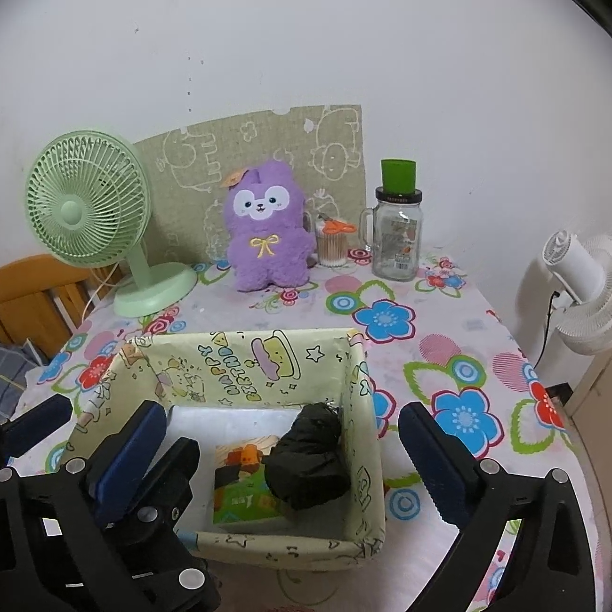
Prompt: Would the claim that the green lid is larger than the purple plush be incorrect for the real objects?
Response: yes

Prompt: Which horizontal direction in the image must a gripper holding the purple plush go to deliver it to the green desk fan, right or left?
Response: left

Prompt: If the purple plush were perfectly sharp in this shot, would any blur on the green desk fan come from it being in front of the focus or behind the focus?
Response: in front of the focus

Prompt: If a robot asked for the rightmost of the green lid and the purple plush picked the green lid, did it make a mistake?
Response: no

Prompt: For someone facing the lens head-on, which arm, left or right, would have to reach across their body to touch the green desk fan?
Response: left

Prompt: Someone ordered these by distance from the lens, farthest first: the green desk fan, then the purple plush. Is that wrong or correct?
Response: wrong

